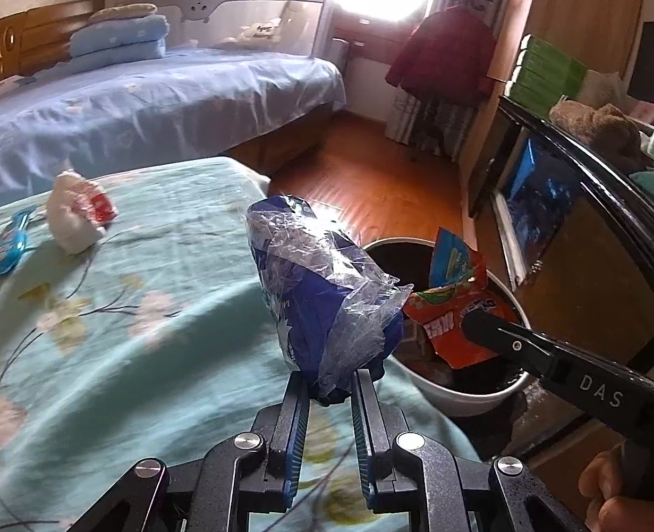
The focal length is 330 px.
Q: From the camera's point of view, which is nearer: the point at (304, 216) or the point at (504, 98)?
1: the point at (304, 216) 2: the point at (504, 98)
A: 1
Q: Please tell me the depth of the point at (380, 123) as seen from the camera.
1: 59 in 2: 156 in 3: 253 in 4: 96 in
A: 4
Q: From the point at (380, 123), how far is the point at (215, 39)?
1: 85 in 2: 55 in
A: 2
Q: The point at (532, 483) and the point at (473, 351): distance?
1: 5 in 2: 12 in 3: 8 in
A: 1
